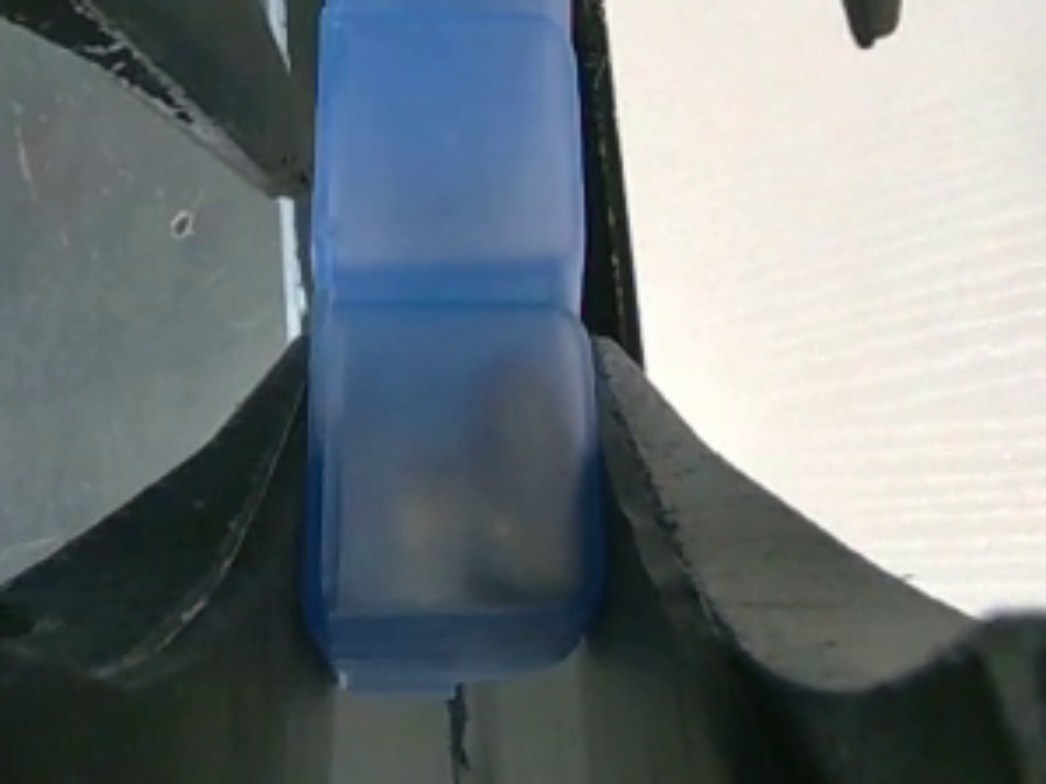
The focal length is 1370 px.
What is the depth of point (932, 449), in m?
0.328
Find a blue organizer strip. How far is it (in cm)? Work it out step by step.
Location: (449, 428)
Endpoints: (316, 236), (582, 236)
Apparent size = 582 − 316 = 266 px
True size ≈ 2.2 cm
Depth = focal length × true size ÷ apparent size = 1370 × 2.2 ÷ 266 = 11.3 cm
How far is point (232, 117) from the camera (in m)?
0.156
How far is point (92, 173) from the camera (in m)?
0.599
